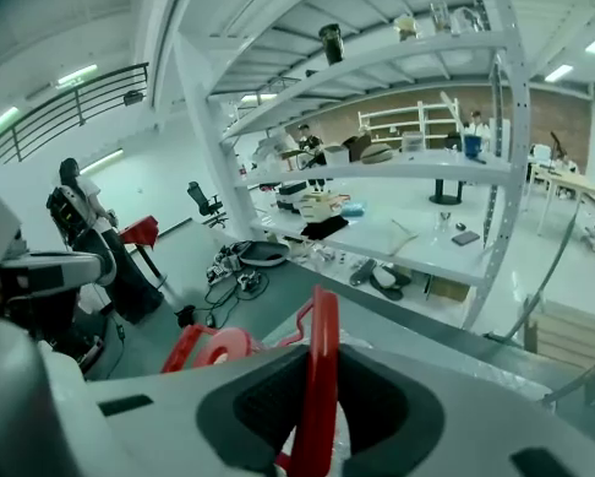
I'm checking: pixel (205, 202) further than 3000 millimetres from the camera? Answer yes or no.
Yes.
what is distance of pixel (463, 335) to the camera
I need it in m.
0.581 metres or so.
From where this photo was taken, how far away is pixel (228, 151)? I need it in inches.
Approximately 65.2 inches.
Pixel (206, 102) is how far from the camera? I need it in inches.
Approximately 56.0 inches.
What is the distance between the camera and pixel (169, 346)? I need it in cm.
I'd estimate 109.4 centimetres.
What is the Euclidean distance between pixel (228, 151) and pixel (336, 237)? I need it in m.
roughly 1.324 metres
